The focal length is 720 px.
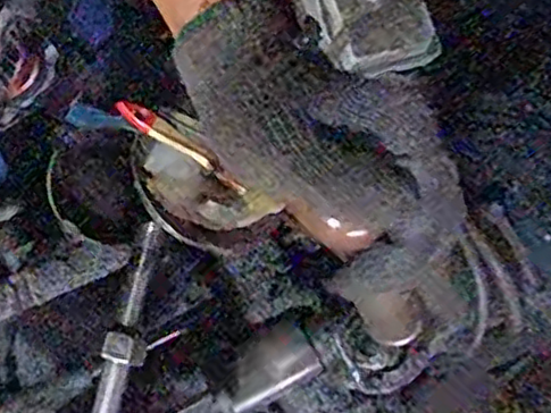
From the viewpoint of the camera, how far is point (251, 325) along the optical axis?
66.6 cm

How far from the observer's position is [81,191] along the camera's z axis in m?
0.675

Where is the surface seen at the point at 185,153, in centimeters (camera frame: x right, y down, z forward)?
(-8.6, -4.9, 66.3)

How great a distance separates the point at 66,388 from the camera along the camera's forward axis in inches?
25.59

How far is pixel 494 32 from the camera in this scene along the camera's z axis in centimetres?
76.9

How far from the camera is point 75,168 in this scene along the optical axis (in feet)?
2.198

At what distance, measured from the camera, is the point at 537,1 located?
759 millimetres

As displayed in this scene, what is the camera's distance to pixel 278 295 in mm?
677

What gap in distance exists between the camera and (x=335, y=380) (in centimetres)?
69.9

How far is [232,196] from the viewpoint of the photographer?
26.41 inches
